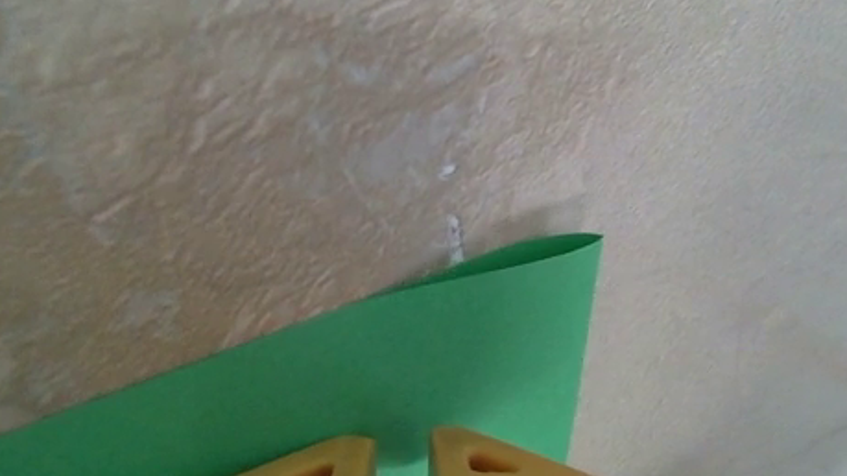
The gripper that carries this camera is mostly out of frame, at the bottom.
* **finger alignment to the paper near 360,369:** left: 0.4 centimeters, up: 1.7 centimeters
